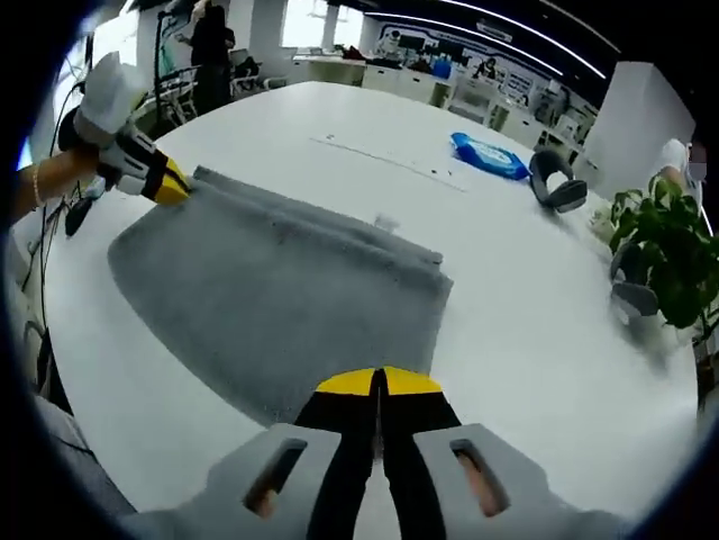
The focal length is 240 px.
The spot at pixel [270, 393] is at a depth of 13 cm.
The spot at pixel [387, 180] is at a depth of 32 cm.
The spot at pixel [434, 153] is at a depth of 42 cm.
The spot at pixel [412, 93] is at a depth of 201 cm.
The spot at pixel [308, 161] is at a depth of 32 cm.
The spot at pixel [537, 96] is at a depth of 194 cm.
